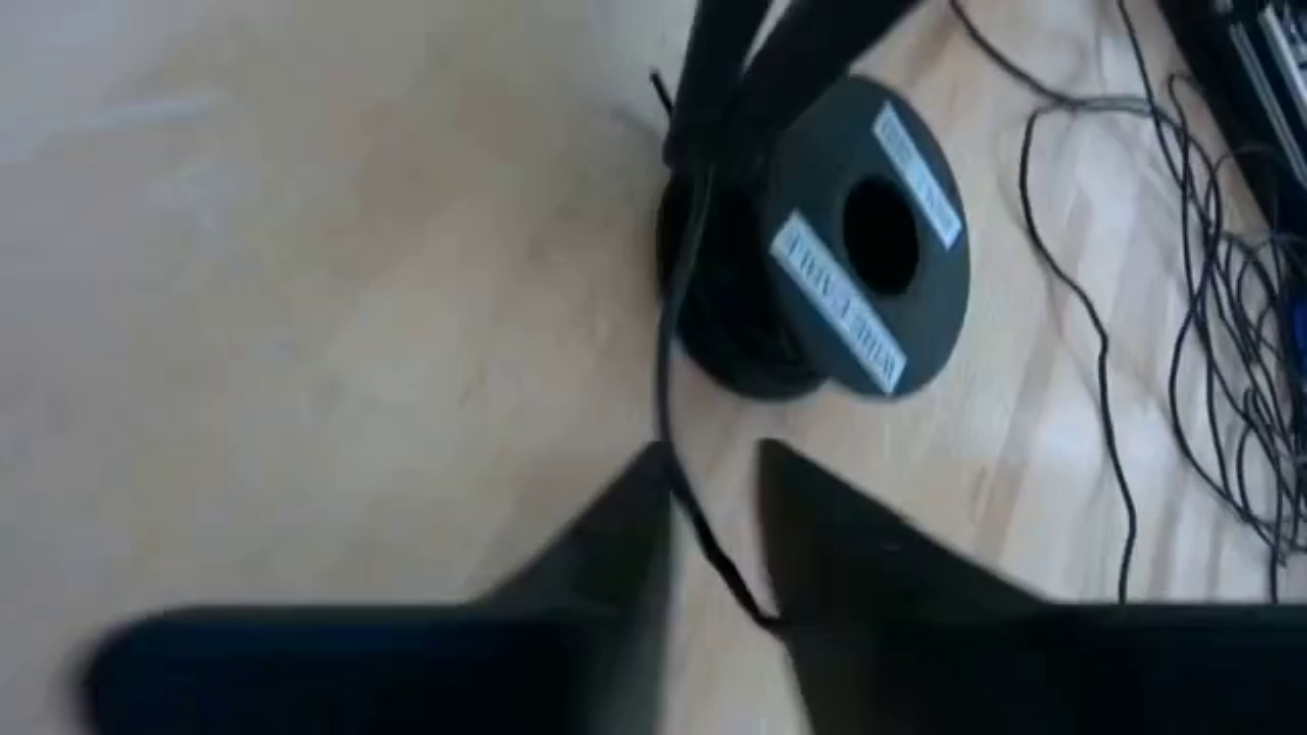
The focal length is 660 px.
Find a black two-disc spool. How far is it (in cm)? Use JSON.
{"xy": [832, 274], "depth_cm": 12.7}
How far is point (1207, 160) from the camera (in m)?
0.347
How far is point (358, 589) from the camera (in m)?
0.104
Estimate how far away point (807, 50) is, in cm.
9.5
